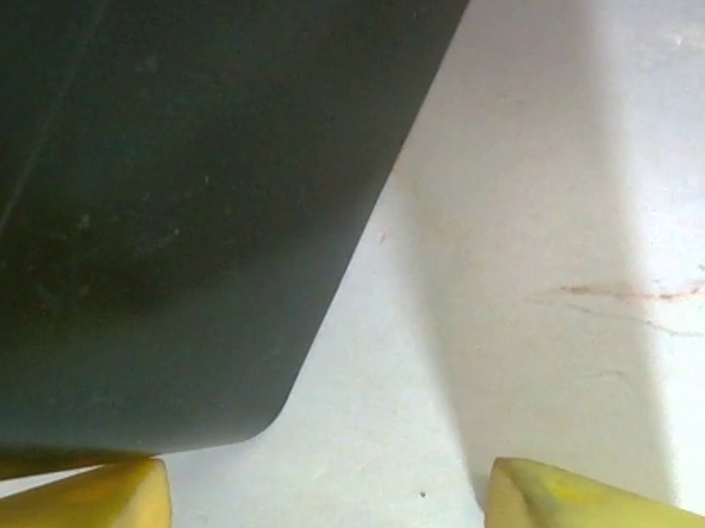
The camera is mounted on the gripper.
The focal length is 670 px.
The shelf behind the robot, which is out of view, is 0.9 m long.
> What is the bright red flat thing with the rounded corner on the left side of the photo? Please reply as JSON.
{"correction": "The flat thing with the rounded corner on the left is dark grey or black, not bright red.", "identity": "unclear; it looks like a smooth dark panel or tray"}
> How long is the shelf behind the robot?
The shelf behind the robot is 0.9 m long.
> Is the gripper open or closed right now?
The gripper is open, with a wide gap between its two fingers.
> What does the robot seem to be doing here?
It may be approaching or handling the dark flat object on the pale surface, though the exact task isn't clear from this one photo.
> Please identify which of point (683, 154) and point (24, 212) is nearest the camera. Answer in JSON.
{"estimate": "point (24, 212)"}
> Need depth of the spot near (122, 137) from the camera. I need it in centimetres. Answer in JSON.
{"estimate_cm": 5.6}
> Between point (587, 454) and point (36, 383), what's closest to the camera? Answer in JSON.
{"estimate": "point (36, 383)"}
